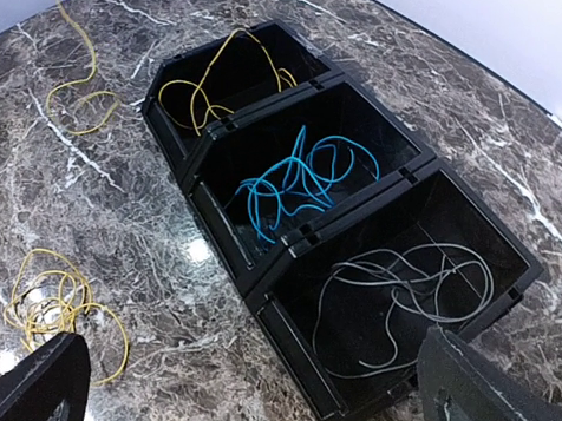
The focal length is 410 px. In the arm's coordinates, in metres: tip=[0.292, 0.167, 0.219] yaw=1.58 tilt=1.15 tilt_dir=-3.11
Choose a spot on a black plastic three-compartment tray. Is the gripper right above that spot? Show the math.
Black plastic three-compartment tray: pixel (419, 202)
Spot straight below the gripper: (272, 414)
Gap right in the picture ≈ 0.123 m
Gap up in the picture ≈ 0.147 m
Picture right, in the arm's axes = (cos(yaw), sin(yaw)) = (cos(1.58), sin(1.58)) = (-0.009, 1.000)
Picture up, in the arm's axes = (-sin(yaw), cos(yaw)) = (-1.000, -0.009)
Move = gap right × picture right + gap up × picture up = 0.123 × (-0.009, 1.000) + 0.147 × (-1.000, -0.009) = (-0.148, 0.122) m
Goal = tip + move = (0.292, 0.167) + (-0.148, 0.122) = (0.144, 0.289) m
Length of the move = √((-0.148)² + 0.122²) = 0.192 m
Lined up (within 0.02 m)? 0.192 ≥ 0.02, so no
